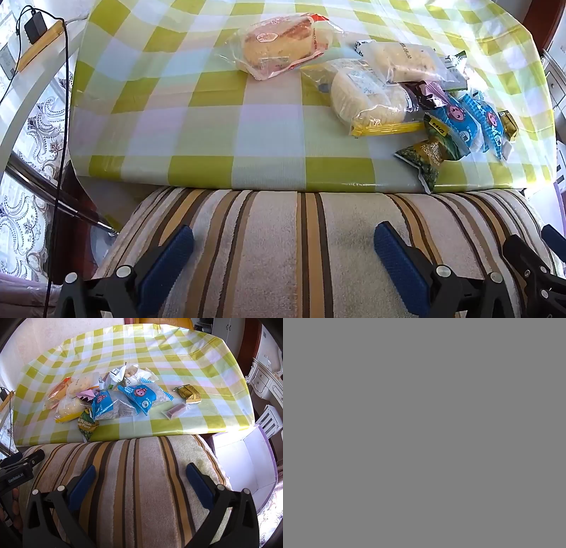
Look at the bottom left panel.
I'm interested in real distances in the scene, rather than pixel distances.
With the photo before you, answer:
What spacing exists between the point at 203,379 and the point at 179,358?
0.148m

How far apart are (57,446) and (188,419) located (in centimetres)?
24.8

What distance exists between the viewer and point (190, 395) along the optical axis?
8.16 inches

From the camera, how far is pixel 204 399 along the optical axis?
22.9cm

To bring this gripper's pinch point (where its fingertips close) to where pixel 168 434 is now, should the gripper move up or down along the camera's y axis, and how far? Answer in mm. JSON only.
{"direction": "up", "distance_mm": 37}

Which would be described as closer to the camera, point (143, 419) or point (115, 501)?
point (115, 501)

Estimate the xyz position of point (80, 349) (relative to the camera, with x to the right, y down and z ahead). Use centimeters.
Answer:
(-33.4, -46.8, 39.3)

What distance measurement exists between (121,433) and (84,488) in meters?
0.123

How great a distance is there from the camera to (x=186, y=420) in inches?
7.74

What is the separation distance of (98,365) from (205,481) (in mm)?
484

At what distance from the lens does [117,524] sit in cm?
6.4

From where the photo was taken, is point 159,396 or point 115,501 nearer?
point 115,501

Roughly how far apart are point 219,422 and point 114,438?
22.2 centimetres

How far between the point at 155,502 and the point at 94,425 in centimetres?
15.7

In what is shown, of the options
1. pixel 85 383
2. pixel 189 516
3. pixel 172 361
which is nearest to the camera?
pixel 189 516

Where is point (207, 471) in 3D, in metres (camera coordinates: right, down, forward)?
(0.074, 0.041, 0.101)

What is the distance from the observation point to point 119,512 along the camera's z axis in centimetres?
7.3

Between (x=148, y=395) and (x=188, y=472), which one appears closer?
(x=188, y=472)

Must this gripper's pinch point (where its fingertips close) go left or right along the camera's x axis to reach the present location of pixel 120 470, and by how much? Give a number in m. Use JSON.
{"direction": "left", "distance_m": 0.022}

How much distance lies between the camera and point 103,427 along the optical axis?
0.195 m

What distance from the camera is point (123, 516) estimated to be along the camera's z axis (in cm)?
7.0

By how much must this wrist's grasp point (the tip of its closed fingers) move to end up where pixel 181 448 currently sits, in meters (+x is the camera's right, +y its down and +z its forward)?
(0.052, -0.019, 0.007)

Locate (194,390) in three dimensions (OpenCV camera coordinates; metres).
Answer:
(0.120, -0.099, 0.211)

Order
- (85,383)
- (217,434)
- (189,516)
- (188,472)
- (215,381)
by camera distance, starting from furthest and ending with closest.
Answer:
1. (215,381)
2. (217,434)
3. (85,383)
4. (188,472)
5. (189,516)

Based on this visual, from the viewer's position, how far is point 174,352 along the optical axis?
0.362 m

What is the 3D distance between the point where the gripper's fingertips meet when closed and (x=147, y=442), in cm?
3.2

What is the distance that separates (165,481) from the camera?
0.315 ft
